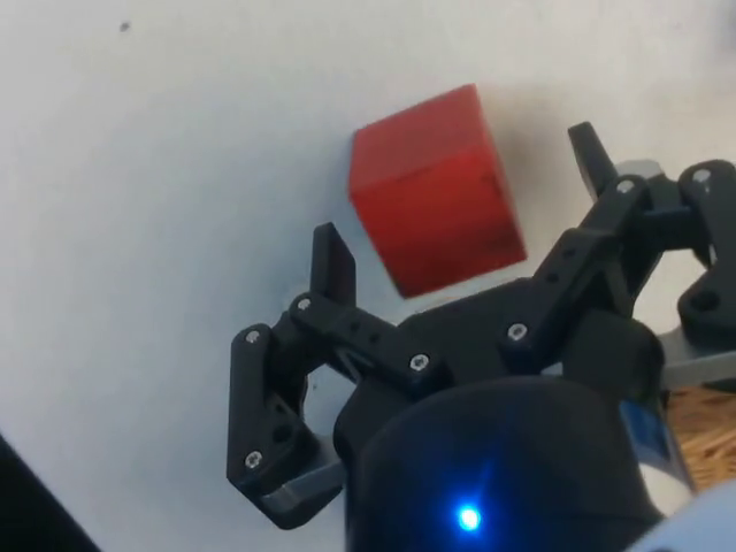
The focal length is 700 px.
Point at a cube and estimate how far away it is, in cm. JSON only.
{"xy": [436, 190], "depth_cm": 22.7}
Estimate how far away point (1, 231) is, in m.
0.31
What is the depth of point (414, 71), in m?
0.26
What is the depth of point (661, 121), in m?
0.26
